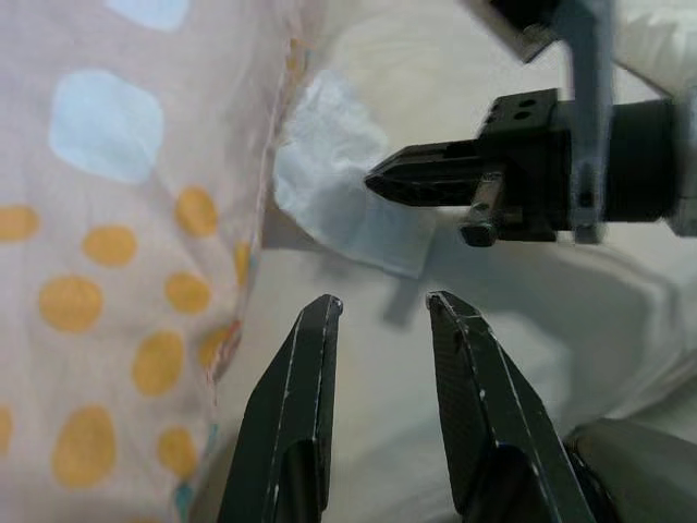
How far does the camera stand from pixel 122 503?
10.1 cm

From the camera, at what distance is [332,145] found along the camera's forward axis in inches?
10.48

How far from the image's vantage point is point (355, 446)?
0.605 ft

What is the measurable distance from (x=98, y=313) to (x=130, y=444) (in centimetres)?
3.4

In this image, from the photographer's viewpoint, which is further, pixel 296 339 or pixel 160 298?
pixel 160 298

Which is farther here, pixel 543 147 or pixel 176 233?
pixel 543 147

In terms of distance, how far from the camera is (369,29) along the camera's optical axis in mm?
433

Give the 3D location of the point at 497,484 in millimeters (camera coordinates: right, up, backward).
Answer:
(23, -36, -70)

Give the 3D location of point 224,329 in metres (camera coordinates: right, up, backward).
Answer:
(-0.041, -0.023, -0.145)

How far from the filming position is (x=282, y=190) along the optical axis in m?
0.249

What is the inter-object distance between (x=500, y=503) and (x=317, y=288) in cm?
16.3

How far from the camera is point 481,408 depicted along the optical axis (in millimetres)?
71

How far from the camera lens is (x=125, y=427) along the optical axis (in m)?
0.108

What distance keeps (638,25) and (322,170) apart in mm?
395

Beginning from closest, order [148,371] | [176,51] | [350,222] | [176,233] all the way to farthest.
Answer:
[148,371]
[176,233]
[176,51]
[350,222]

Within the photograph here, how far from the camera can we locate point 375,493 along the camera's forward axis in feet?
0.606

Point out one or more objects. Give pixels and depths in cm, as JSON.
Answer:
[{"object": "tissue", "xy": [337, 180], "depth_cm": 25.8}]

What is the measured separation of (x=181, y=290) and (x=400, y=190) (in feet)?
0.472
